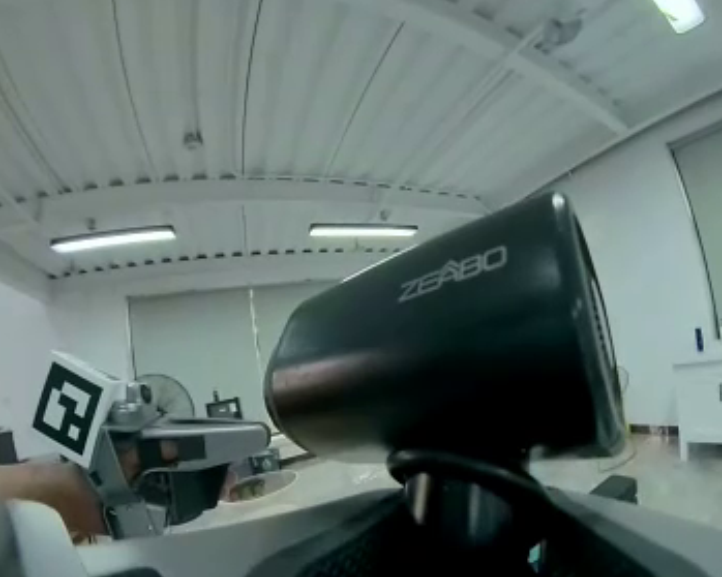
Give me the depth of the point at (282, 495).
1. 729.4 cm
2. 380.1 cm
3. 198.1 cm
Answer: 3.
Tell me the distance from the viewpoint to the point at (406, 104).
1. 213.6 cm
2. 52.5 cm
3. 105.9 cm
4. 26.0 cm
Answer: 1.
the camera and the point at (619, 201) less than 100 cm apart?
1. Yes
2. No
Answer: 2.
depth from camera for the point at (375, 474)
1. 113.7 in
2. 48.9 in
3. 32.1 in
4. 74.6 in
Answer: 1.
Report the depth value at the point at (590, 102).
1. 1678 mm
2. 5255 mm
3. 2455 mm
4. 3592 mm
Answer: 1.
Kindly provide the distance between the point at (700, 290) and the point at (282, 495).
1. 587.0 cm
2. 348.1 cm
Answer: 2.
